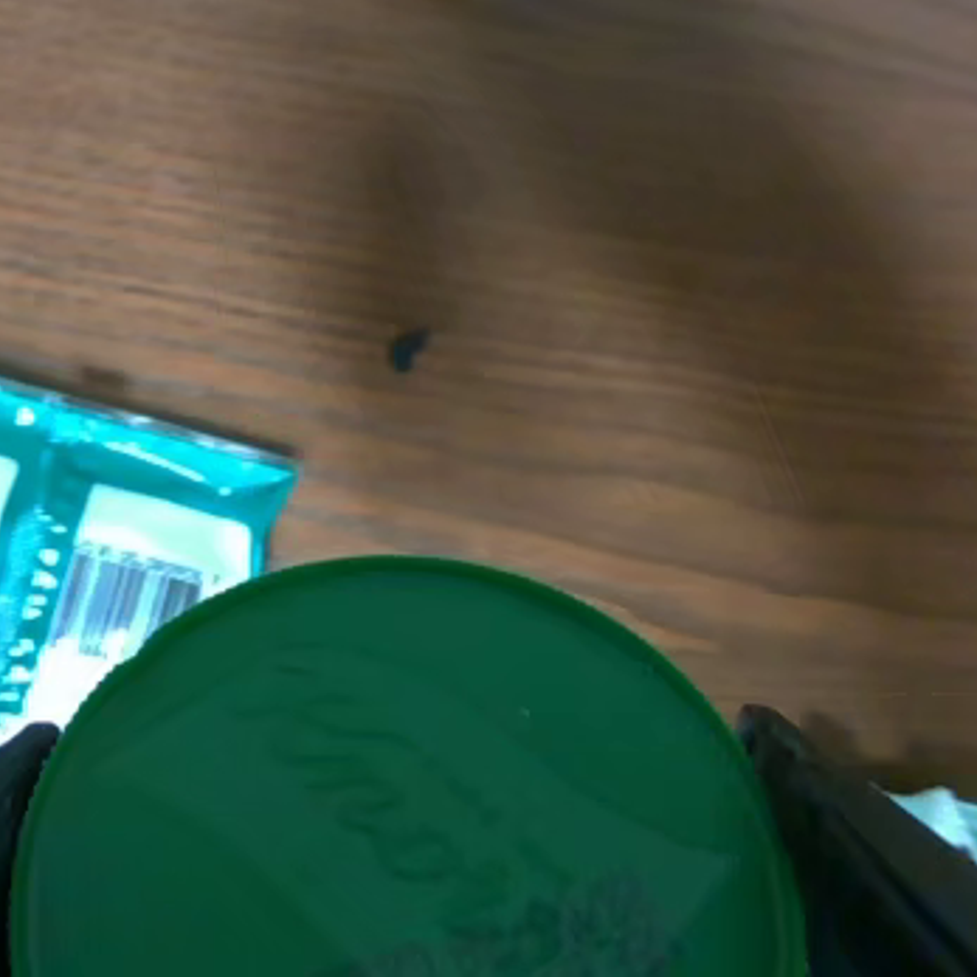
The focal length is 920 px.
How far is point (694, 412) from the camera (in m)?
0.293
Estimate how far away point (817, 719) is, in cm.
29.8
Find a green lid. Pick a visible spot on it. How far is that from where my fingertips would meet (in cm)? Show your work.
Where the fingertips would meet: at (383, 801), depth ≈ 9.5 cm
Green lid: at (398, 778), depth ≈ 7.1 cm
Forward = object depth - fingertip depth = 7.1 - 9.5 = -2.4 cm
Right of the fingertips ≈ 0.1 cm
Down from the fingertips ≈ -1.0 cm
Straight-line distance = √(forward² + right² + down²) = √((-2.4)² + 0.1² + (-1.0)²) = 2.6 cm
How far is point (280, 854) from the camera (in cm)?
6.8
